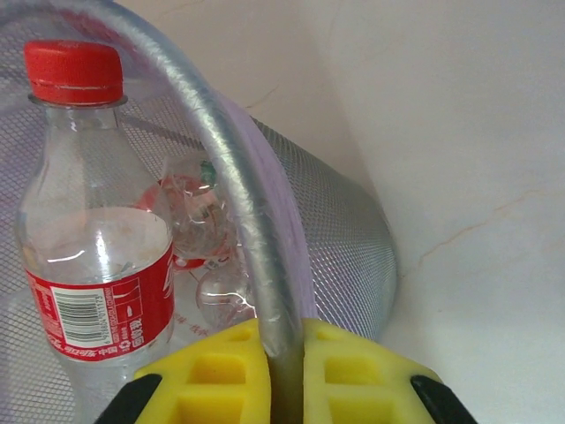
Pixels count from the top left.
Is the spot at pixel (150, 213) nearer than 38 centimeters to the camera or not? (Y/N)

Y.

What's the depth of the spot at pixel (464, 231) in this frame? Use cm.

30.8 centimeters.

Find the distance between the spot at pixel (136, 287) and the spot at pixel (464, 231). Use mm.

277 millimeters.

